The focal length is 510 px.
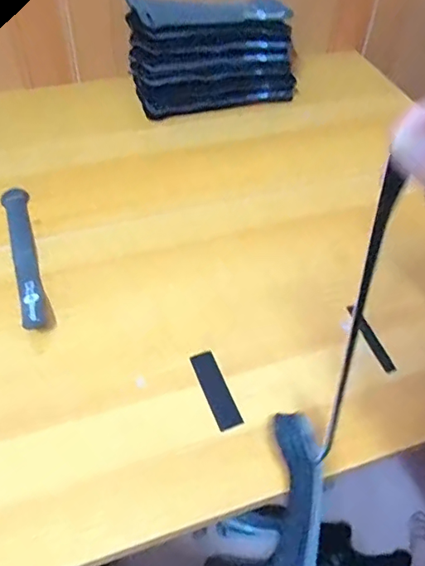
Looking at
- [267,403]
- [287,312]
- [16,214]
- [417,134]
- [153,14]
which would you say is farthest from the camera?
[153,14]

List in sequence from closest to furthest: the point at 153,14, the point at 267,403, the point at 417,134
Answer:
the point at 417,134
the point at 267,403
the point at 153,14

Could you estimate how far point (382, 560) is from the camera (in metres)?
0.781

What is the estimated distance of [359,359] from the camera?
425mm

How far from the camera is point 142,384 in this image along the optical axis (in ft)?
1.318

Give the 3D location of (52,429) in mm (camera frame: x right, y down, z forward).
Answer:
(-119, 109, 380)

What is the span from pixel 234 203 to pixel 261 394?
23.7cm

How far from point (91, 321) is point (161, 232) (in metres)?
0.122

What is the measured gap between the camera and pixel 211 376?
41.2 cm

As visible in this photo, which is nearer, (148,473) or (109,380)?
(148,473)

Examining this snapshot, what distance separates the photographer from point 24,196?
0.544 meters

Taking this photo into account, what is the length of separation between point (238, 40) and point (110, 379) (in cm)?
46.3

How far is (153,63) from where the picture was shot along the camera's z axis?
2.079 feet

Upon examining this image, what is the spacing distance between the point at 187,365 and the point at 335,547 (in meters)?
0.527

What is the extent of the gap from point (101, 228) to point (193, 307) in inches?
5.42

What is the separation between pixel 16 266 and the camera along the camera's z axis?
480 millimetres

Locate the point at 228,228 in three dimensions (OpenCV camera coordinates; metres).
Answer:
(0.016, -0.057, 0.533)

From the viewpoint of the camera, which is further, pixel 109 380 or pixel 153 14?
pixel 153 14

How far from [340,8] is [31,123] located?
518 millimetres

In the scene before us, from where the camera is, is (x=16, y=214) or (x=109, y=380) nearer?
(x=109, y=380)

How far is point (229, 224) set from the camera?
0.536m

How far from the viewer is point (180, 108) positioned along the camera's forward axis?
66.4cm

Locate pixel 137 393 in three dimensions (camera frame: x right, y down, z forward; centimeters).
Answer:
(-5.8, 8.6, 39.8)
